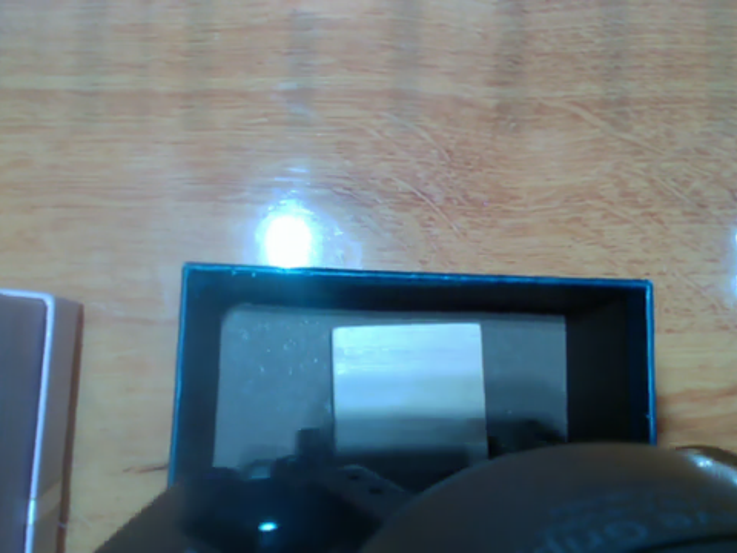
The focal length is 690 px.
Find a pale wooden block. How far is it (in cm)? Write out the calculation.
Pixel: (409, 398)
Endpoints: (333, 395), (482, 391)
Size in pixels = √((482 − 333)² + (395 − 391)²) = 149 px
Actual size ≈ 4.9 cm
Depth = focal length × actual size / size in pixels = 690 × 4.9 / 149 = 22.7 cm
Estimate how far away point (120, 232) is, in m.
0.296
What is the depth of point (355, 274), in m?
0.217
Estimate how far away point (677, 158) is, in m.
0.295
